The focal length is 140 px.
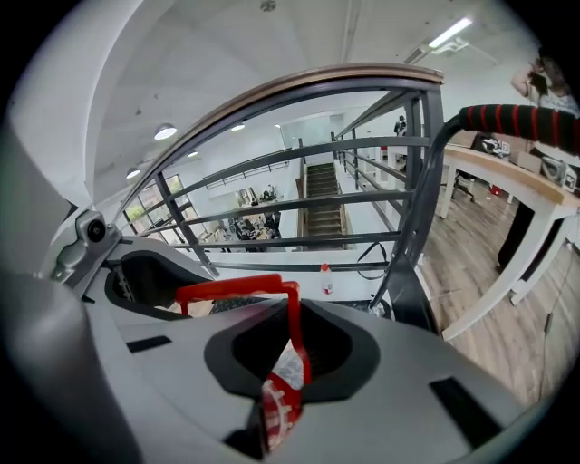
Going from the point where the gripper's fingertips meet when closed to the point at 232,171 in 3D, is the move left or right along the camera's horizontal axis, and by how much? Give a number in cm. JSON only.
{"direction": "left", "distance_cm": 22.8}

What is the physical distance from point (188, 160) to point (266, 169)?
4.272 meters

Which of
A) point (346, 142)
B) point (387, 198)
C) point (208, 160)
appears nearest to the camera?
point (346, 142)

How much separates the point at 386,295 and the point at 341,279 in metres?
0.258

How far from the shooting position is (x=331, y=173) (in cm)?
526.7

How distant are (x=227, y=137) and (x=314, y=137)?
13.727ft

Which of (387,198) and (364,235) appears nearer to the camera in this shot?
(387,198)

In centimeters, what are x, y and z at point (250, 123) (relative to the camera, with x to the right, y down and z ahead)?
(-186.5, -484.3, 508.3)

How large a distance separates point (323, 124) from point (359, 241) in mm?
6878

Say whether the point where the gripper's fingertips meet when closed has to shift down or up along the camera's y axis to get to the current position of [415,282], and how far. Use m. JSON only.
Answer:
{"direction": "down", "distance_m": 0.050}

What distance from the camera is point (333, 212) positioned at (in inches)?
191.38

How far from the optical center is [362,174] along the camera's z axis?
1339 mm

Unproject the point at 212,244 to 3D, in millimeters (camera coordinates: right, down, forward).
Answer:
(-483, 78, 761)

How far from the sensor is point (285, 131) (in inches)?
226.55

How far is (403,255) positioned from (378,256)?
60.0 cm

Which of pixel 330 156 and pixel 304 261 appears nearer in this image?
pixel 304 261

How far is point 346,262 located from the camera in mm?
834

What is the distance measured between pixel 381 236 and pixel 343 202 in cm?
22.3

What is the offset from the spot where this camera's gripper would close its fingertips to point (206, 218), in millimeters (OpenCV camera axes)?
(-445, -119, 544)

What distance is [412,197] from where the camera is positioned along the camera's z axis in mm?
376

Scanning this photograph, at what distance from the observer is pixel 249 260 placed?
3.516 ft

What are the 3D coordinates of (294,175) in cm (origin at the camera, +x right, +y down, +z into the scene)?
(6.5, -187.2, 437.4)

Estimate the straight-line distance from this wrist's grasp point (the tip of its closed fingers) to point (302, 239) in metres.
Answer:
0.506

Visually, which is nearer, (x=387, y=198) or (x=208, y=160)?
(x=387, y=198)

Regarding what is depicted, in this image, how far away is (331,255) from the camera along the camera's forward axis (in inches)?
36.87

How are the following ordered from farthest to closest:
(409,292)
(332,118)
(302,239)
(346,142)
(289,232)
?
(332,118) > (289,232) > (302,239) > (346,142) > (409,292)

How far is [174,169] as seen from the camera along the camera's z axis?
5031 millimetres
